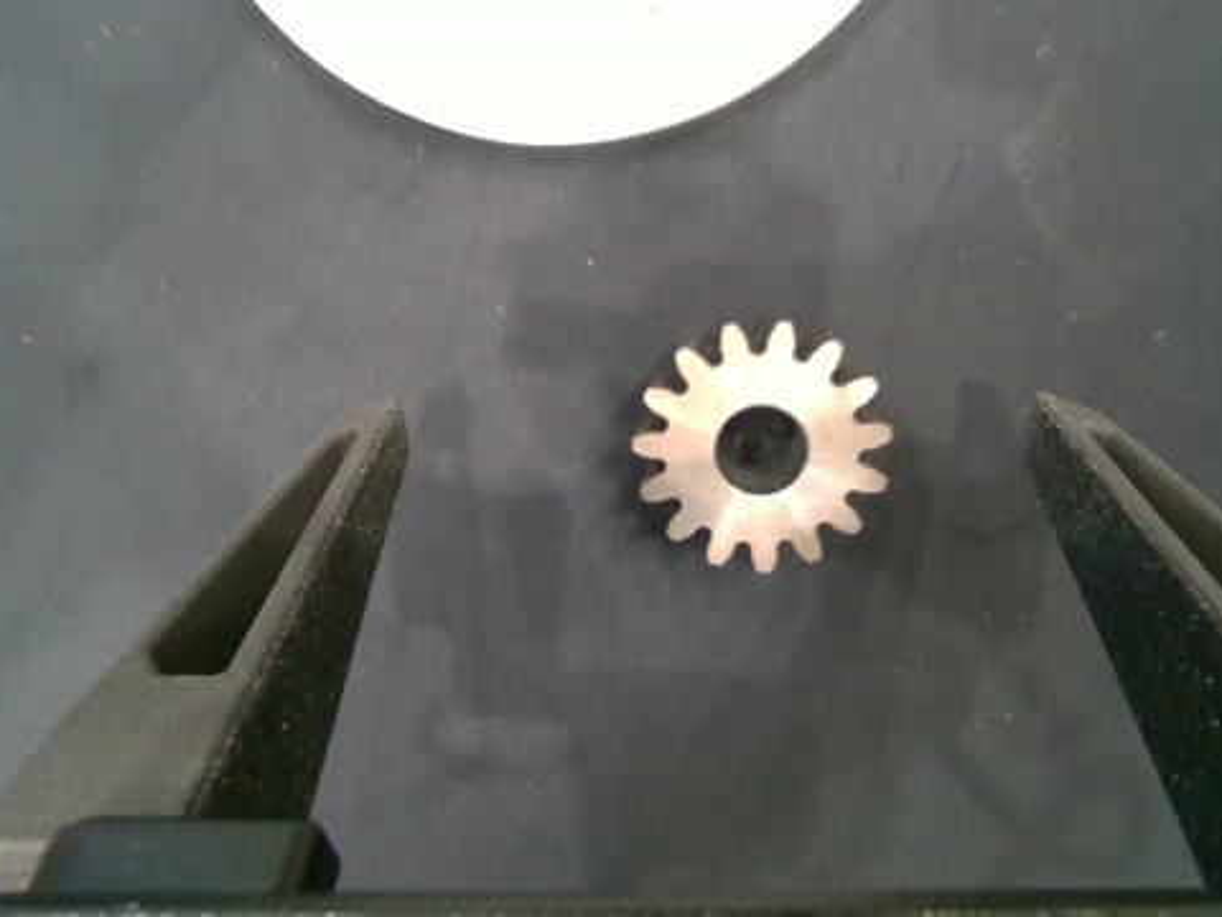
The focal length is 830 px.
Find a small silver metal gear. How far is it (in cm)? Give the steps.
Pixel: (767, 385)
Opposite edges: (709, 528), (829, 342)
Span in the image = √((829 − 709)² + (528 − 342)²) = 221 px
Physical span ≈ 4.0 cm
Depth = focal length × physical span / span in the image = 830 × 4.0 / 221 = 15.0 cm
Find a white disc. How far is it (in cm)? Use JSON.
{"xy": [518, 72], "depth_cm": 14.4}
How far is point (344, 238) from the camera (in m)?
0.157
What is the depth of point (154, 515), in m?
0.175
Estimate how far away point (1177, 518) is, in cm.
10.0
